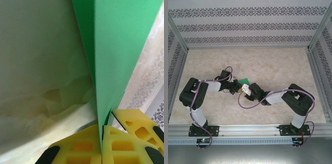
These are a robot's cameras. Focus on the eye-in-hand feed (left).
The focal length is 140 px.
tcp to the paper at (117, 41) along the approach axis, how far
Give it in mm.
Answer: Approx. 15mm
